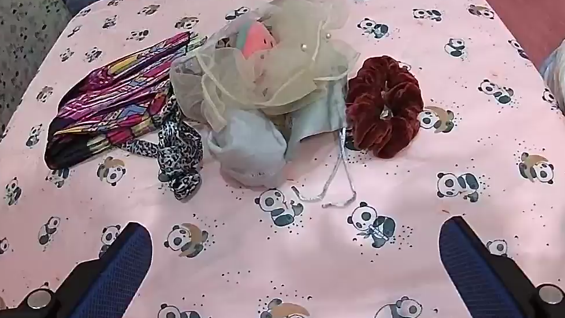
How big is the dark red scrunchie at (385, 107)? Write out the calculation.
Real size ≈ 8.7 cm
Edges: (384, 55), (384, 159)
Size in pixels = 159 - 55 = 104 px
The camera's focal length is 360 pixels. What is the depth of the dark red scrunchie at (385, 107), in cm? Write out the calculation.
Depth = focal length * real size / size in pixels = 360 * 8.7 / 104 = 30.1 cm
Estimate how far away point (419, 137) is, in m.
0.29
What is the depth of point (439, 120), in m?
0.29
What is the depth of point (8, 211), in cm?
29.0
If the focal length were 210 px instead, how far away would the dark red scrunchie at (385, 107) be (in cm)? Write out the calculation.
Depth = focal length * real size / size in pixels = 210 * 8.7 / 104 = 17.6 cm
